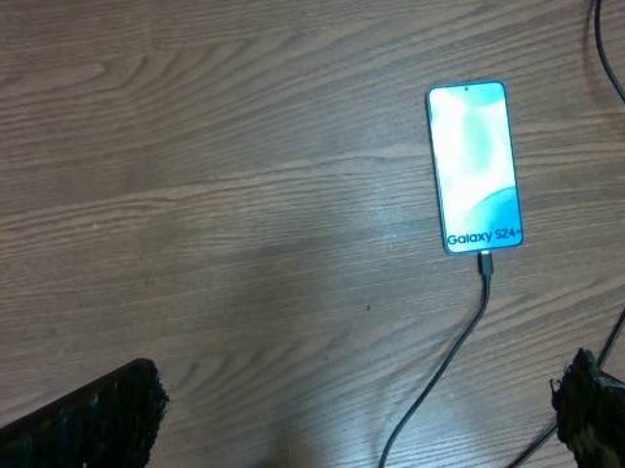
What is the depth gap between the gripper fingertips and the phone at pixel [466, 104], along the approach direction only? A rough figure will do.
Projected onto the approach axis, the distance from the fingertips to the phone at pixel [466, 104] comes to 0.34 meters.
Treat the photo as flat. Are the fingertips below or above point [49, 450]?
In the photo, the fingertips are above point [49, 450].
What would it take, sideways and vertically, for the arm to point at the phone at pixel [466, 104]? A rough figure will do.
The horizontal and vertical correction to target the phone at pixel [466, 104] is 0.09 meters right and 0.01 meters up.
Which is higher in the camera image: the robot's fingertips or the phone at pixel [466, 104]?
The phone at pixel [466, 104] is higher in the camera image.
